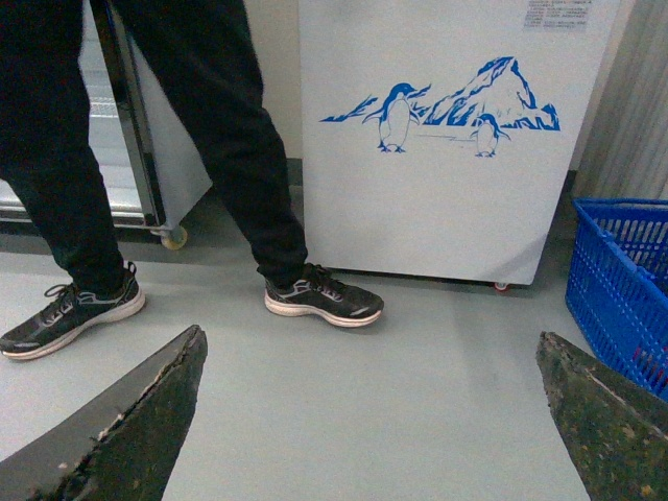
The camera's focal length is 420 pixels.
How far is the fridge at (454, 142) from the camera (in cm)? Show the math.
True size ≈ 52.0 cm
Opposite edges: (303, 142), (575, 142)
Size in pixels = 575 − 303 = 272 px
Distance from the camera = focal length × true size / size in pixels = 420 × 52.0 / 272 = 80.3 cm
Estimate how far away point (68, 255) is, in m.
0.806
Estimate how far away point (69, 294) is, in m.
0.884
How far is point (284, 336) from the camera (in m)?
0.859
